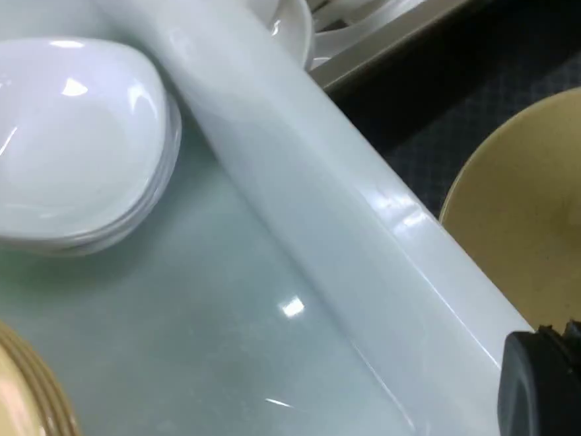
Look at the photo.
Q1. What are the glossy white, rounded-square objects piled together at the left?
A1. A stack of small dishes

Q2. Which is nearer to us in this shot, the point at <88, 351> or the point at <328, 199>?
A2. the point at <328, 199>

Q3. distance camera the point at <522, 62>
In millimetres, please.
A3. 407 mm

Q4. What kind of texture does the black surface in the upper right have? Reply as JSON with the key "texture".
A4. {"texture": "small grid-like pattern"}

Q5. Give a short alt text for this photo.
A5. Stacked dishes in a pale plastic tub

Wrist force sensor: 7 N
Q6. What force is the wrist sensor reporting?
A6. The wrist sensor is reporting a force of 7 N.

